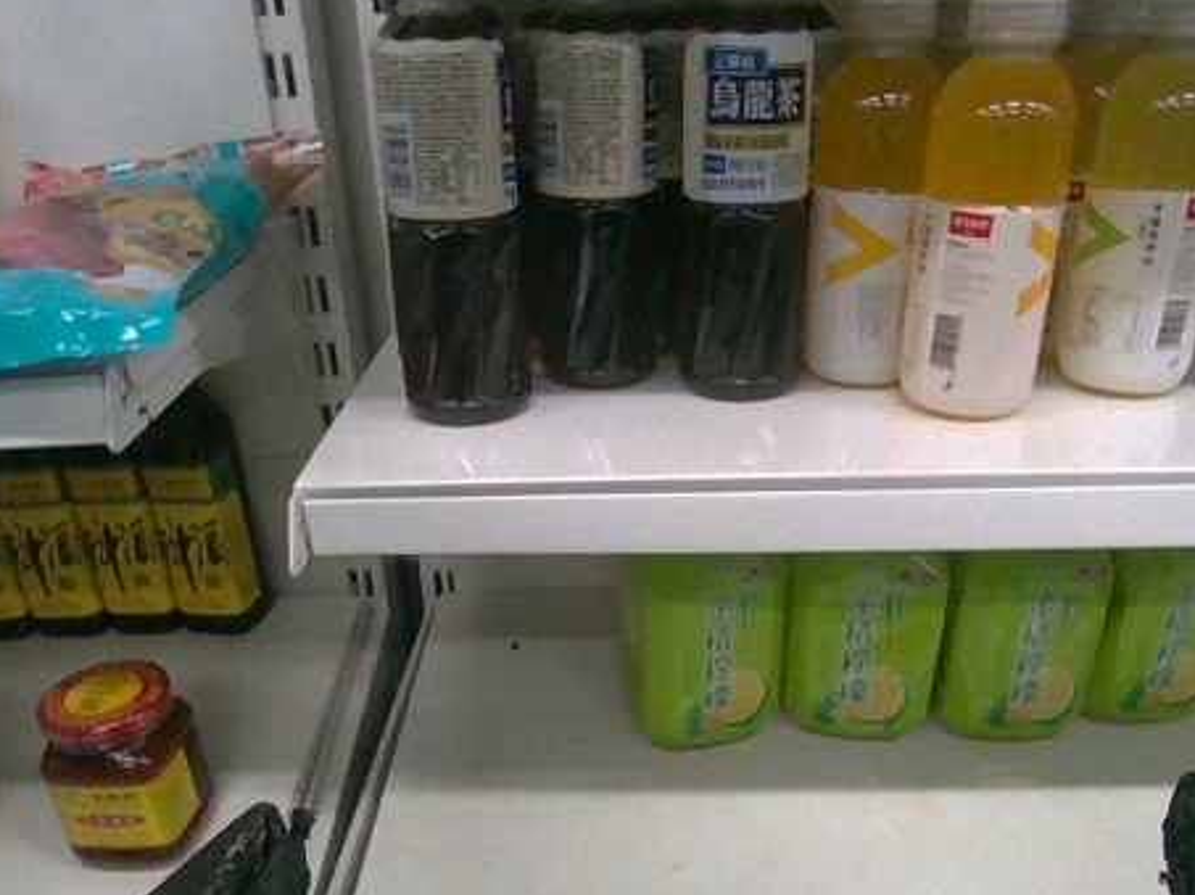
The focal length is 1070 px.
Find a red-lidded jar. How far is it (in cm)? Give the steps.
Position in the image: (125, 769)
Opposite edges: (95, 665), (150, 858)
Span in pixels = √((150 − 95)² + (858 − 665)²) = 201 px
Actual span ≈ 11.9 cm
Depth = focal length × actual span / span in pixels = 1070 × 11.9 / 201 = 63.3 cm
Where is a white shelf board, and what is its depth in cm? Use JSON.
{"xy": [571, 880], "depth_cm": 63.2}
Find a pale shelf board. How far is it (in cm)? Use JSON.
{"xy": [101, 399], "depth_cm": 44.3}
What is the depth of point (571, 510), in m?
0.48
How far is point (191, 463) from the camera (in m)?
0.78
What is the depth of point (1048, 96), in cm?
46.6
